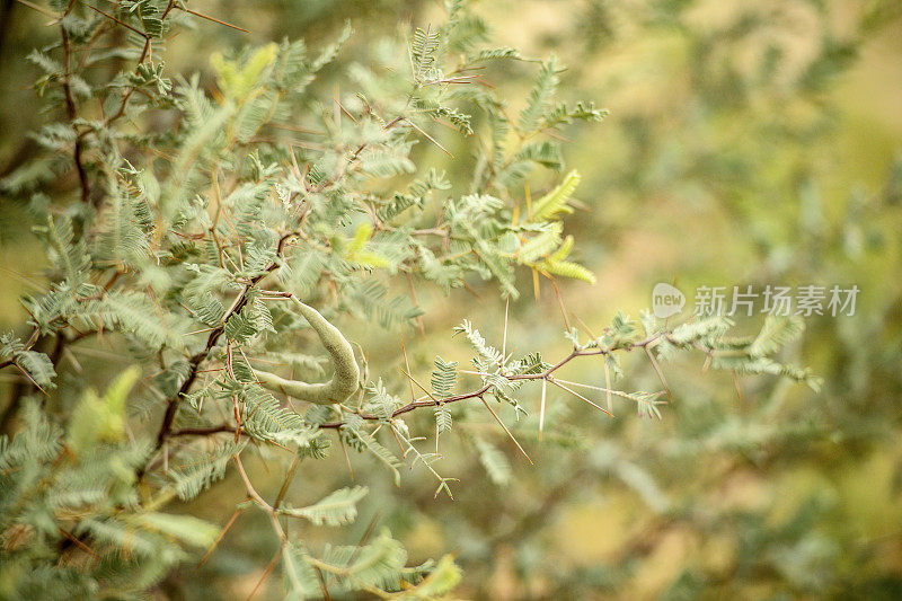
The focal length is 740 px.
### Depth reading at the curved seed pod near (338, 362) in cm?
The camera sees the curved seed pod near (338, 362) at a depth of 32.4 cm.

